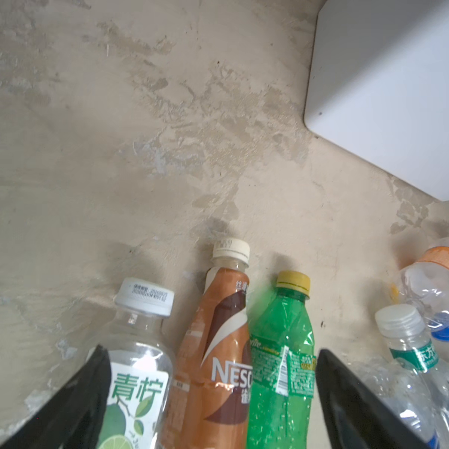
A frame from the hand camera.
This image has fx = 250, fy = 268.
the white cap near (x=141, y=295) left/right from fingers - Left by 2 in
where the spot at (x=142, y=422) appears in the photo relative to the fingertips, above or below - Below
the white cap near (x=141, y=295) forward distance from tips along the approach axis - 3 in
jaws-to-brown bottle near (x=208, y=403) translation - Left by 0 in, down by 3 in, forward by 1 in
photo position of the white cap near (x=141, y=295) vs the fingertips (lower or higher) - Higher
